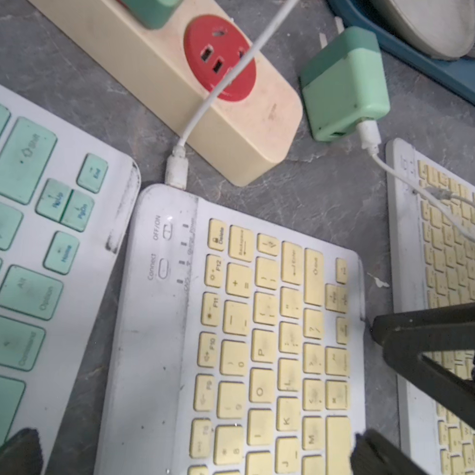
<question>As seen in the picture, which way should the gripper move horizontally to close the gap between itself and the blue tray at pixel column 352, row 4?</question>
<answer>right</answer>
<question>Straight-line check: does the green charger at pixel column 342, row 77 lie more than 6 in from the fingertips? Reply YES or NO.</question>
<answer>YES</answer>
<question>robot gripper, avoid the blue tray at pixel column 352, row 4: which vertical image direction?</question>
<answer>down</answer>
